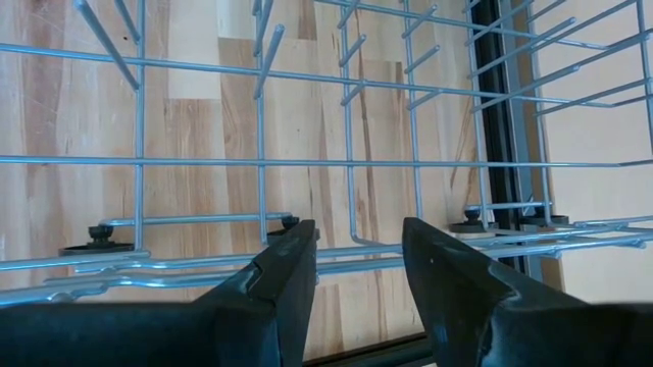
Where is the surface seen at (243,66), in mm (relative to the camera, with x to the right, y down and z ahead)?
(-69, -96, 280)

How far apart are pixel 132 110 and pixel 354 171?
0.616 ft

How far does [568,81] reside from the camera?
41.3 cm

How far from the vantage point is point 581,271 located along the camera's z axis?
0.396 m

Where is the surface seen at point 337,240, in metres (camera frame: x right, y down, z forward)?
(0.011, 0.053, 0.295)

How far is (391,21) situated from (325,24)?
0.072 m

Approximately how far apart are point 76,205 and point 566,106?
486 millimetres

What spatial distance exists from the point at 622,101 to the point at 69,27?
611mm

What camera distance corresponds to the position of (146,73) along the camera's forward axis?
0.840 ft

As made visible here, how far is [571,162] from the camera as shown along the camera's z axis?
1.314ft

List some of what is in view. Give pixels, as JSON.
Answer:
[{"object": "rack wires", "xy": [305, 161]}]

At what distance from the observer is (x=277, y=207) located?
280mm

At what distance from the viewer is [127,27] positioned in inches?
9.97

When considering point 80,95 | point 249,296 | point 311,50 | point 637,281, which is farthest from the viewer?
point 637,281

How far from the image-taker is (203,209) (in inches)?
10.27

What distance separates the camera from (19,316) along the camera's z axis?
1.39 inches

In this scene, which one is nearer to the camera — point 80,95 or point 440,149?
point 80,95

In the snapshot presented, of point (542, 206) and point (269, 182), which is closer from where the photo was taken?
point (269, 182)
